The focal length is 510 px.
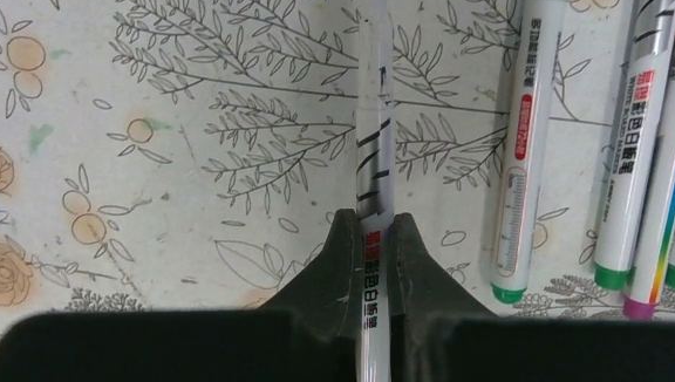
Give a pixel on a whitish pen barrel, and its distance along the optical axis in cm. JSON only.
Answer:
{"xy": [373, 110], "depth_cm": 12.7}

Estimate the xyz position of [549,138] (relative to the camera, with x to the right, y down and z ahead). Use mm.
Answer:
(65, -16, 150)

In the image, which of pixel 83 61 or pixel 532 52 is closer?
pixel 532 52

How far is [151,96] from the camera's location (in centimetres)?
16.6

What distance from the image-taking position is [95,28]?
0.162m

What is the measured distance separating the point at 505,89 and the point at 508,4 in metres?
0.025

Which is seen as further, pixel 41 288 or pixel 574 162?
pixel 41 288

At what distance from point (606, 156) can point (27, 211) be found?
195 millimetres

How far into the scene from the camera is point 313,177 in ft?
0.544

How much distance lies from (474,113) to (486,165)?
0.057 ft

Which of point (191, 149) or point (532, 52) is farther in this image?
point (191, 149)

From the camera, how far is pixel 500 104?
149 mm

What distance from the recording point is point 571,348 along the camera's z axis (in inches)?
1.26

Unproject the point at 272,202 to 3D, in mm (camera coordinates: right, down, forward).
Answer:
(-21, 3, 170)

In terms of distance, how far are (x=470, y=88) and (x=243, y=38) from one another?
7.1 cm

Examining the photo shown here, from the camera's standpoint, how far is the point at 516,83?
138 millimetres

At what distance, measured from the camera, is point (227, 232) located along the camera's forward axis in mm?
176

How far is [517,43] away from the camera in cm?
14.3
